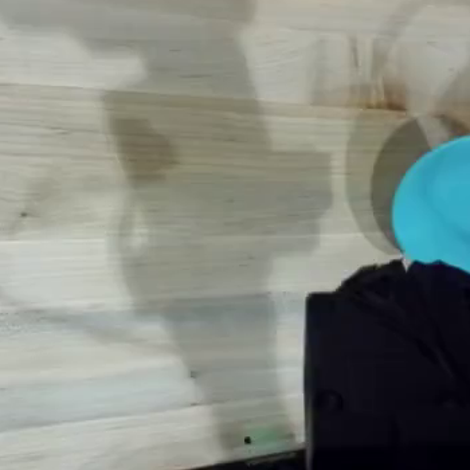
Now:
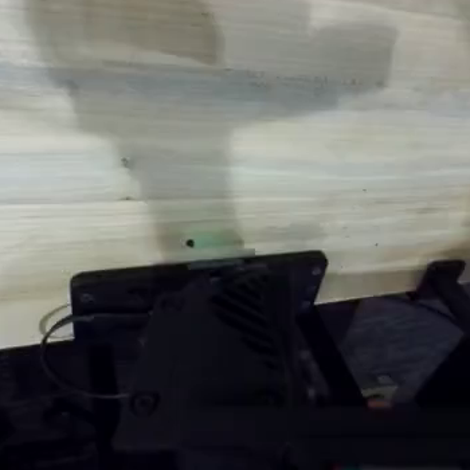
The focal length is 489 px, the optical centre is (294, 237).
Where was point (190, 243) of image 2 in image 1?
[247, 440]
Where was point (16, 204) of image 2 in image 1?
[105, 418]
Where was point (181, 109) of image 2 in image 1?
[235, 327]
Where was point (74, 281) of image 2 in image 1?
out of view
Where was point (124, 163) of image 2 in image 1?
[191, 375]
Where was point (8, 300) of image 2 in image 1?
out of view
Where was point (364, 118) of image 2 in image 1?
hidden
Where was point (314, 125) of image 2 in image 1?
hidden
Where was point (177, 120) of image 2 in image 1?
[232, 335]
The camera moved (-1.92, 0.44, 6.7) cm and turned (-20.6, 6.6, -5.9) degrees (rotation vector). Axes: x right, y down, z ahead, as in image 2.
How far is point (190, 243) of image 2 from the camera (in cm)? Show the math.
In image 1: (247, 440)
Lens distortion: small
Without the rotation = (247, 440) rotated by (20.6, -6.6, 5.9) degrees = (184, 247)
Disparity in x = 184 - 190 = -6 px, too small to triangulate
Depth by eye ≈ 36.1 cm
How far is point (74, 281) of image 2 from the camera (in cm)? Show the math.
In image 1: out of view, so can't triangulate
Depth by eye ≈ 34.0 cm
